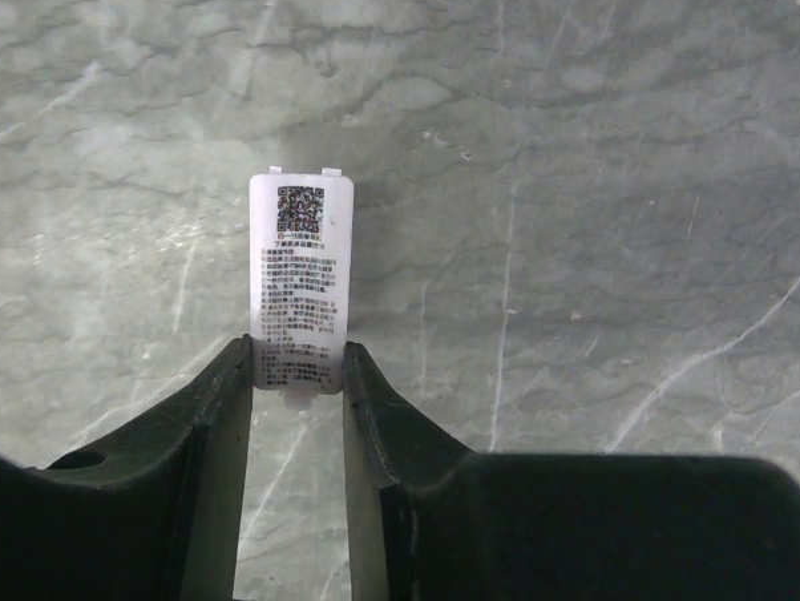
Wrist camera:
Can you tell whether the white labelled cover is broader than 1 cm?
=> Yes
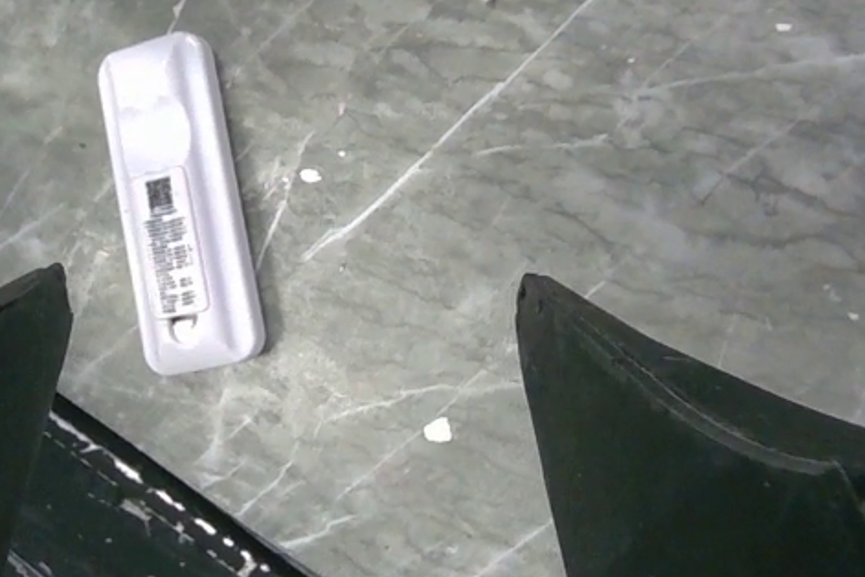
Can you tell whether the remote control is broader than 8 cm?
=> No
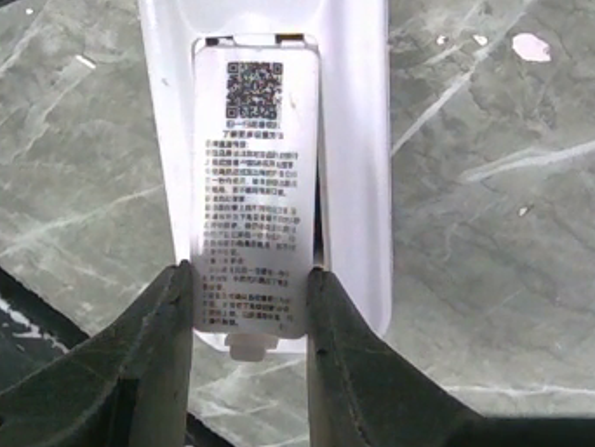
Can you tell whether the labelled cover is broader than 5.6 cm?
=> No
